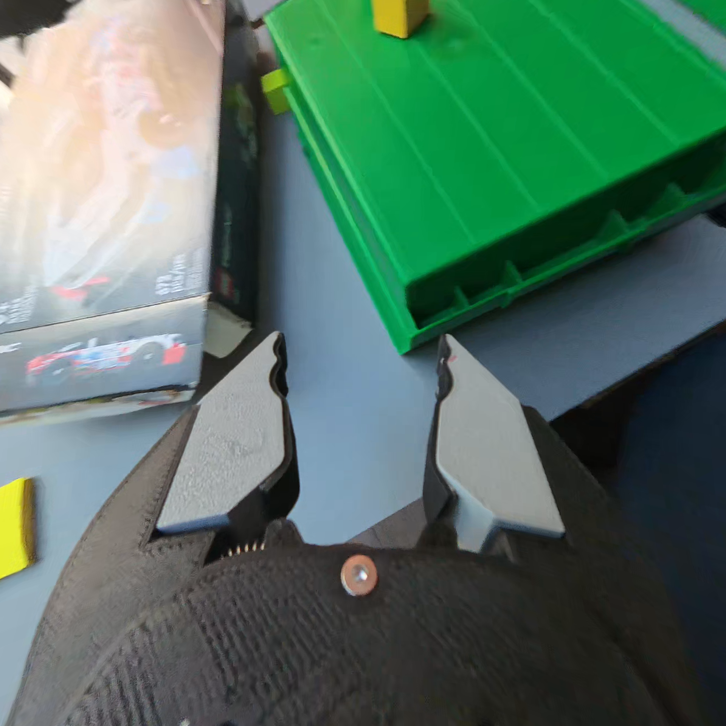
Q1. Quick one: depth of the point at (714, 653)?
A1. Maybe 14.6 cm.

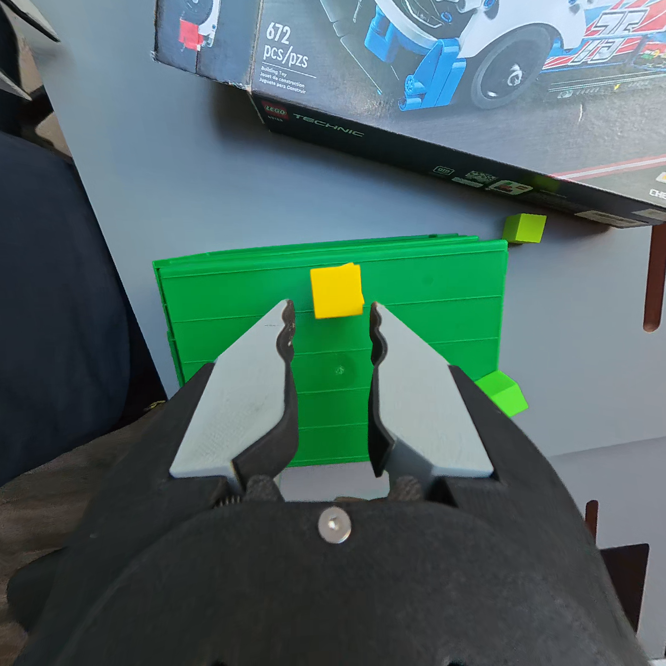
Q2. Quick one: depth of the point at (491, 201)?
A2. Maybe 29.4 cm.

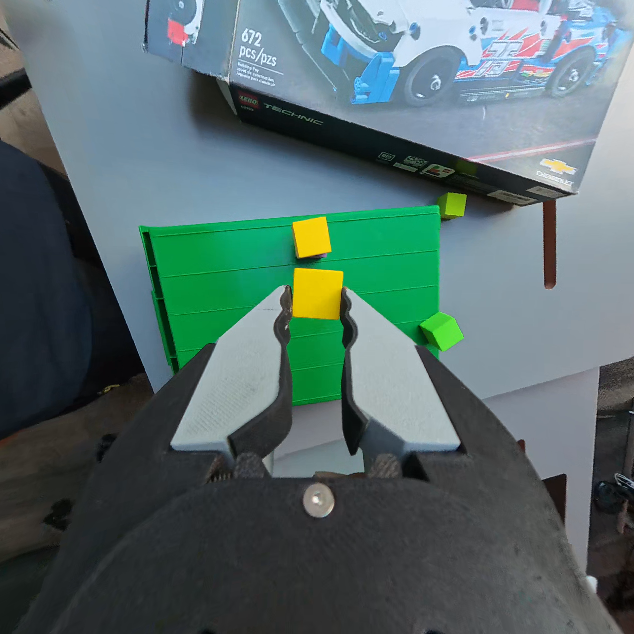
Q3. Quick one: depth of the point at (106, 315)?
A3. Maybe 34.2 cm.

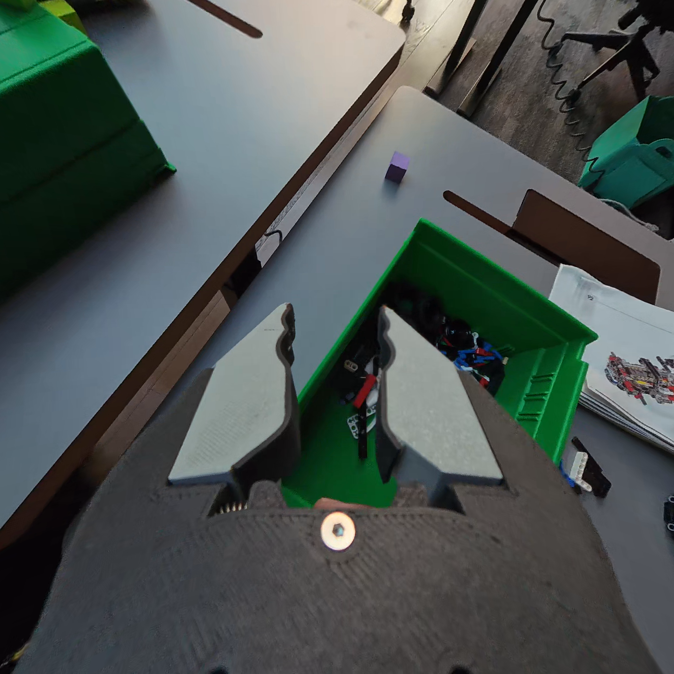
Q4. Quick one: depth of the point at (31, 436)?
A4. Maybe 21.2 cm.

